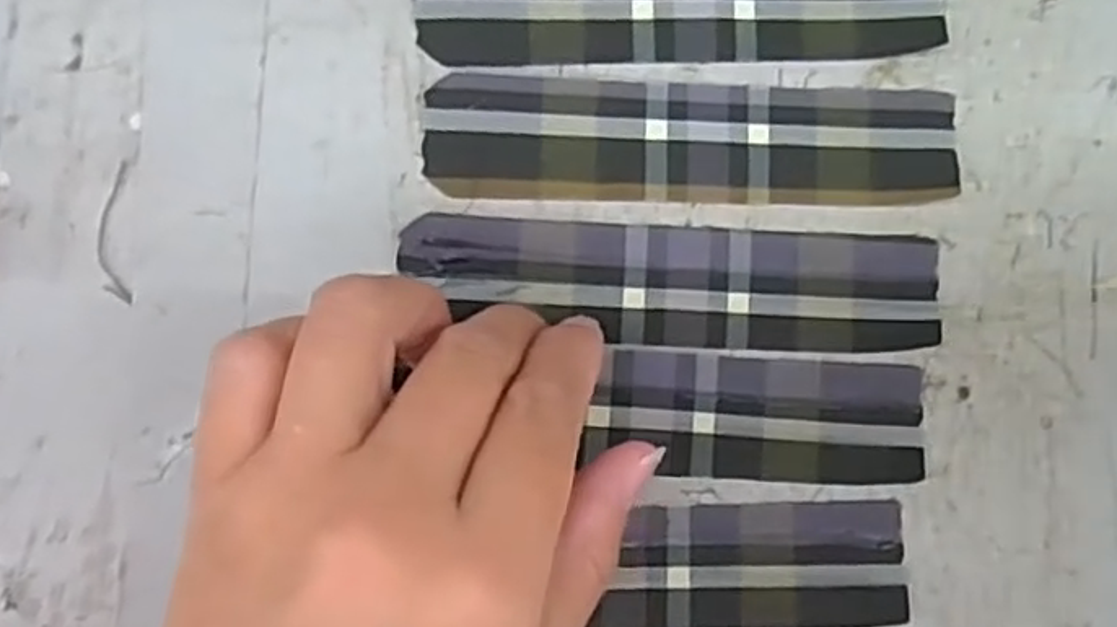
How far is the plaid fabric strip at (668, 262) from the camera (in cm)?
27.0
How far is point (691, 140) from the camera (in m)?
0.271
